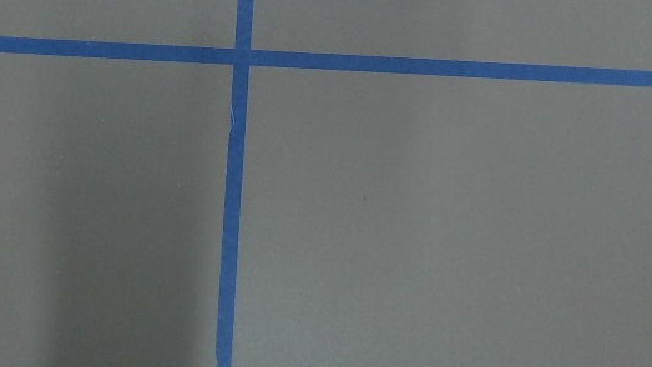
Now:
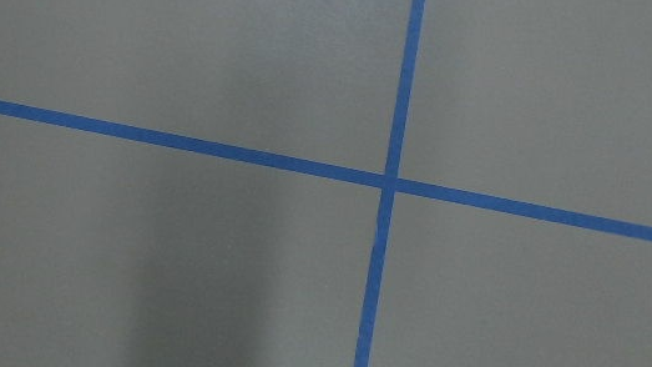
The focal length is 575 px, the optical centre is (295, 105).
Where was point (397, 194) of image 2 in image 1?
[252, 68]
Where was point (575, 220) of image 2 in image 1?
[459, 71]
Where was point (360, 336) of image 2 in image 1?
[227, 233]
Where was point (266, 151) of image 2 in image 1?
[91, 40]
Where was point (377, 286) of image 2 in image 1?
[239, 176]
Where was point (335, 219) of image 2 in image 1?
[183, 107]
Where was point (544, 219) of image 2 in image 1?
[424, 75]
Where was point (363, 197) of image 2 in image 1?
[213, 78]
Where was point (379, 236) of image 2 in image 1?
[236, 120]
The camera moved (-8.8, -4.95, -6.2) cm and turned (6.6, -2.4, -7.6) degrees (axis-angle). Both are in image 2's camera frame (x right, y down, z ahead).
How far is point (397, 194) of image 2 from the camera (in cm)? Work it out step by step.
Match in image 1: (252, 68)
Lens distortion: small
Without the rotation = (252, 68) rotated by (-6.6, 2.4, 7.6) degrees = (277, 130)
Shift in x = 277 − 397 = -120 px
Pixels from centre = 277 − 295 = -18 px
Depth = (focal length × move right − pixels from centre × move ahead) / shift = (575 × (-8.8) − (-18) × (-6.2)) / (-120) = (-5060 − 111.6) / (-120) = -5171.6 / (-120) = 43.1 cm
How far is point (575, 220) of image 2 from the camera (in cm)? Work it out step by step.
Match in image 1: (459, 71)
Lens distortion: small
Without the rotation = (459, 71) rotated by (-6.6, 2.4, 7.6) degrees = (484, 161)
Shift in x = 484 − 575 = -91 px
Pixels from centre = 484 − 295 = 189 px
Depth = (focal length × move right − pixels from centre × move ahead) / shift = (575 × (-8.8) − 189 × (-6.2)) / (-91) = (-5060 − (-1171.8)) / (-91) = -3888.2 / (-91) = 42.7 cm
